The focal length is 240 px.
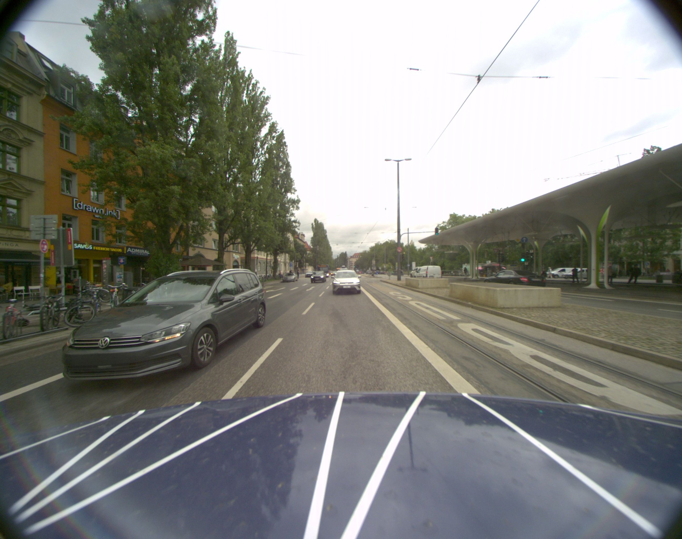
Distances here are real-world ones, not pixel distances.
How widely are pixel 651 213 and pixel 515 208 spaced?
56.1 ft

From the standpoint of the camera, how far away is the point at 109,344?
329 cm

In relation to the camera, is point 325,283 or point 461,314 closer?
point 461,314

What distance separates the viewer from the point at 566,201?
16.5 meters

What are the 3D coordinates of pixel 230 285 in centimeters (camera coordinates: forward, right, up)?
(525, -246, -28)

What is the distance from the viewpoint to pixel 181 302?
17.5 feet

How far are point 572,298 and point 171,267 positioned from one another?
82.1 ft

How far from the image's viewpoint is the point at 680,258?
44463 mm

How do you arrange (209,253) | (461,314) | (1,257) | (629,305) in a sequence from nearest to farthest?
(461,314)
(629,305)
(1,257)
(209,253)

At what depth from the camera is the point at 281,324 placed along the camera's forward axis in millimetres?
7551

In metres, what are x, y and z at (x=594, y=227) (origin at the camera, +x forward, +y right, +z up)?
(17.31, 18.25, 3.22)

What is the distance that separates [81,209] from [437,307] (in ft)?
87.2

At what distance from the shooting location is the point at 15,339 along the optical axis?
5748 millimetres

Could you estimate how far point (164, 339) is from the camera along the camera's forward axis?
333cm

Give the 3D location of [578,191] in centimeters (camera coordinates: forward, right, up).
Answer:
(1444, 1422, 483)

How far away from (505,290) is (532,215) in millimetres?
24502

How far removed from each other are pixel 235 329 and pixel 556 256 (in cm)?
7713

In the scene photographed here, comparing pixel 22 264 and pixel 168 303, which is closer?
pixel 168 303

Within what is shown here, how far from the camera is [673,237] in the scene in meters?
37.8

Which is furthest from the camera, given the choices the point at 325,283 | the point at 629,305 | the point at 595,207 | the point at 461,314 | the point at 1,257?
the point at 325,283

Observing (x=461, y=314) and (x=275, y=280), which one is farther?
(x=275, y=280)

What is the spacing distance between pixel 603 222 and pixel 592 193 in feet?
14.9

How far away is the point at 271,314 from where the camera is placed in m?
9.52
